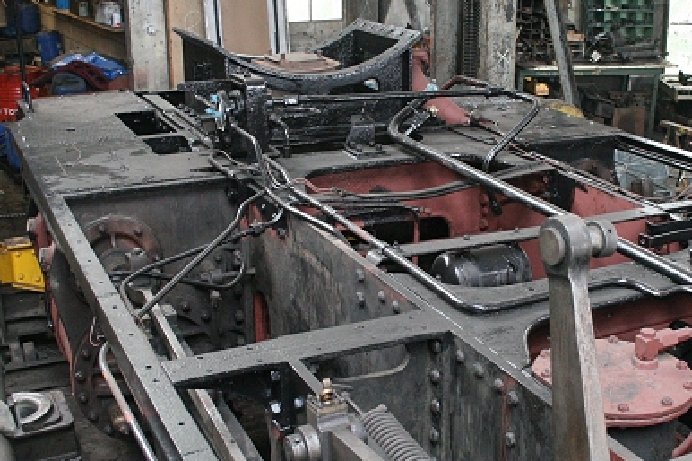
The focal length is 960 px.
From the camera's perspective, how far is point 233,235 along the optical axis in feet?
11.1

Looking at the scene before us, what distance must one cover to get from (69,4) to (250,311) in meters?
9.18

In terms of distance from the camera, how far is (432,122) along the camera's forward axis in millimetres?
4742

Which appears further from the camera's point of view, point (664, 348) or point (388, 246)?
point (388, 246)

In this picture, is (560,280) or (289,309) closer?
(560,280)

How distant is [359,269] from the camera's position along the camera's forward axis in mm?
2754

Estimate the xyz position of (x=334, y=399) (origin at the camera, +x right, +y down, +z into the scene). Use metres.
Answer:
(-0.02, 0.32, 1.83)

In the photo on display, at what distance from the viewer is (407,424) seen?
240 cm

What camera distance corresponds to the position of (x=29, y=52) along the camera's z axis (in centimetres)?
1313

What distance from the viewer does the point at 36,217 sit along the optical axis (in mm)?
4667

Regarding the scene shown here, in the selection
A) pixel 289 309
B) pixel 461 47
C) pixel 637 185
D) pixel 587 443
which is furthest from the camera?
pixel 461 47

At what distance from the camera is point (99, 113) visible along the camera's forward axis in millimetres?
5190

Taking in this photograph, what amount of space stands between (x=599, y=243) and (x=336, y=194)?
2.46m

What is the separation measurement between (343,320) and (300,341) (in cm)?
63

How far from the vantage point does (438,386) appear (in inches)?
92.9

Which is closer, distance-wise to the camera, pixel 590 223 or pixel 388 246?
pixel 590 223

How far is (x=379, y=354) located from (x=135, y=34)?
842cm

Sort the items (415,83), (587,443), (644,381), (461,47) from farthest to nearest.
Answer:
(461,47) → (415,83) → (644,381) → (587,443)

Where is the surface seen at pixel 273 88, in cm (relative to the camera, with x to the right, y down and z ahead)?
(-33, -65, 447)

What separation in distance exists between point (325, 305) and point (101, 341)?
1.14 meters

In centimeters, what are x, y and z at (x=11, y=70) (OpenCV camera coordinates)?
(-352, -169, 1056)

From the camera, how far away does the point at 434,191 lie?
3721mm

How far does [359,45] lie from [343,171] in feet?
5.11
